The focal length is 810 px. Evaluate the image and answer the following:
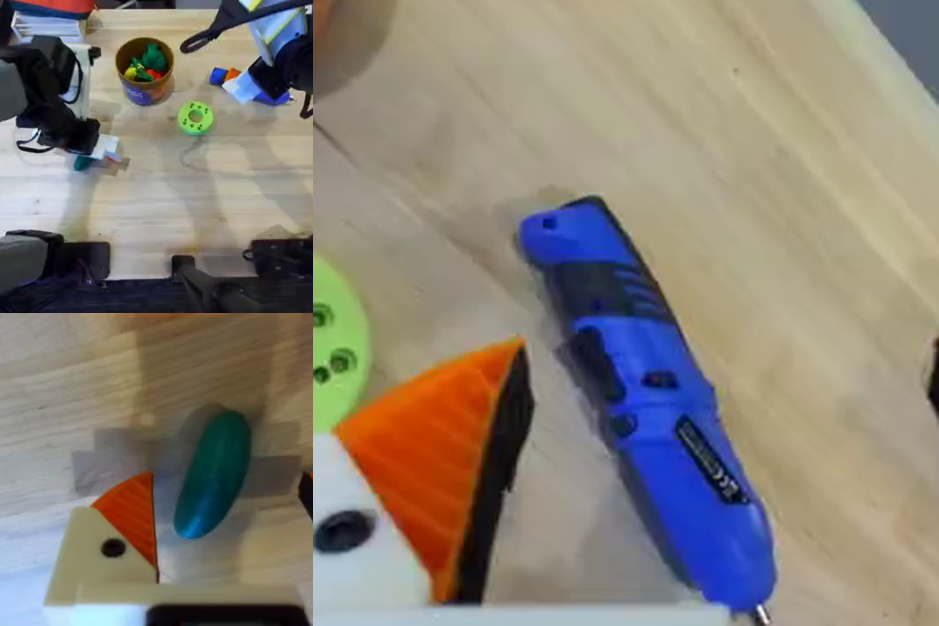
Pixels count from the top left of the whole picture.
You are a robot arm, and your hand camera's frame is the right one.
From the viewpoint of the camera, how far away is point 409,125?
36.3 cm

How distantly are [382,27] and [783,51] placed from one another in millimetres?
229

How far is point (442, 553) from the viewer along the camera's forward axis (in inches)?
4.82

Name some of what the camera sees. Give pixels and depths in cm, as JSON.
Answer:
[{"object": "screwdriver", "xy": [645, 397], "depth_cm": 35.2}]

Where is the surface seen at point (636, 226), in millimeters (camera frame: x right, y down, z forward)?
(6, -44, 408)

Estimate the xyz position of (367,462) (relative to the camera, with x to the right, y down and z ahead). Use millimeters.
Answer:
(-42, 25, 139)

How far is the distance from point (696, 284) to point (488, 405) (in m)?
0.272

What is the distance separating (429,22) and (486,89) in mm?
37

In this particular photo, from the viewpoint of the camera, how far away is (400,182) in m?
0.357

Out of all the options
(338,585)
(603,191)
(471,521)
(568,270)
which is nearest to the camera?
(338,585)

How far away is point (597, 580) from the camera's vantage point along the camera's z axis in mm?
370

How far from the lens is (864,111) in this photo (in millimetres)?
499

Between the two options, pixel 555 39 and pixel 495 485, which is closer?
pixel 495 485

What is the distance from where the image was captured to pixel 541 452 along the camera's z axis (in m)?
0.367

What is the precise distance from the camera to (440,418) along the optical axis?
151 millimetres

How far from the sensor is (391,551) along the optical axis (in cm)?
11.6

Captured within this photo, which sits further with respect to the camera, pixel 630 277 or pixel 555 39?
pixel 555 39

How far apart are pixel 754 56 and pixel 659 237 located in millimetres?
135
